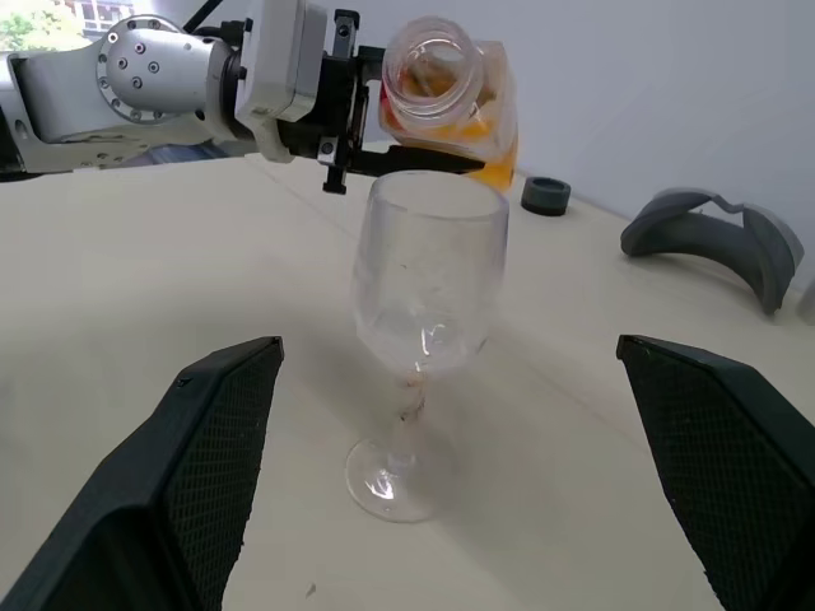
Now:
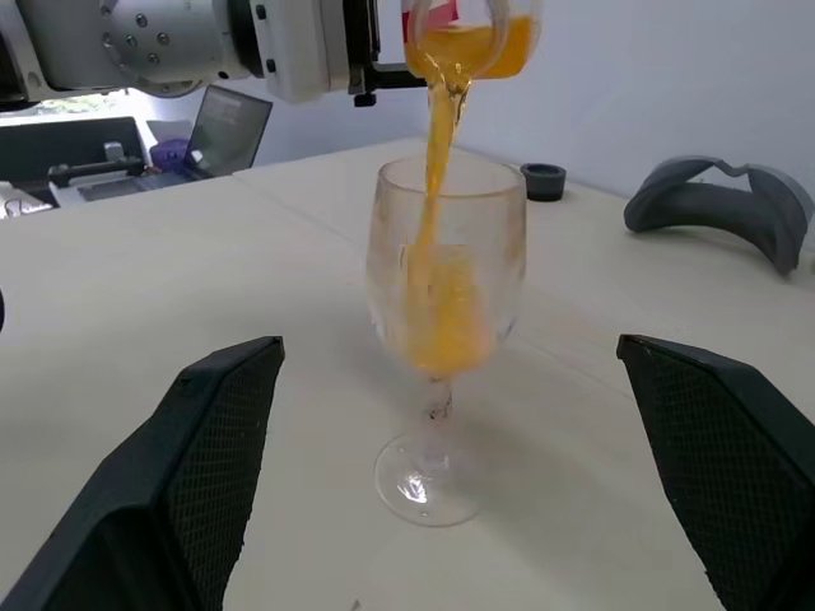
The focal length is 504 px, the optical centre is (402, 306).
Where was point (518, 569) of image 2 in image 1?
[470, 571]
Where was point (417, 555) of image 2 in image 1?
[376, 548]
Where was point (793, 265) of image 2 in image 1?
[778, 305]
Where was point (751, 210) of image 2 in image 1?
[743, 247]
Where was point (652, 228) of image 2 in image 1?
[648, 253]
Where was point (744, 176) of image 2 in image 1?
[739, 214]
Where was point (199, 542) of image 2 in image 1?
on the gripper
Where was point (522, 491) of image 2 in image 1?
[484, 498]
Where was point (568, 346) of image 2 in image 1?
[548, 363]
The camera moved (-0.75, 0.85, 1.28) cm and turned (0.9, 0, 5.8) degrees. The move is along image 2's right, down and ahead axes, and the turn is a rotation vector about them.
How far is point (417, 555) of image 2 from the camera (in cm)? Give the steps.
In image 1: (376, 548)
Lens distortion: small
Without the rotation = (376, 548) rotated by (-0.9, 0, -5.8) degrees = (401, 559)
Parallax in x = 401 - 417 = -16 px
Pixels from centre = 401 - 402 = -1 px
Depth = (focal length * move right - pixels from centre * move ahead) / parallax = (504 * (-0.75) - (-1) * 1.28) / (-16) = (-378 - (-1.28)) / (-16) = -376.72 / (-16) = 23.5 cm
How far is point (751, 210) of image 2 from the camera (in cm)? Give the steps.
In image 1: (743, 247)
Lens distortion: small
Without the rotation = (743, 247) rotated by (-0.9, 0, -5.8) degrees = (735, 221)
Parallax in x = 735 - 751 = -16 px
Pixels from centre = 735 - 402 = 333 px
Depth = (focal length * move right - pixels from centre * move ahead) / parallax = (504 * (-0.75) - 333 * 1.28) / (-16) = (-378 - 426.24) / (-16) = -804.24 / (-16) = 50.3 cm
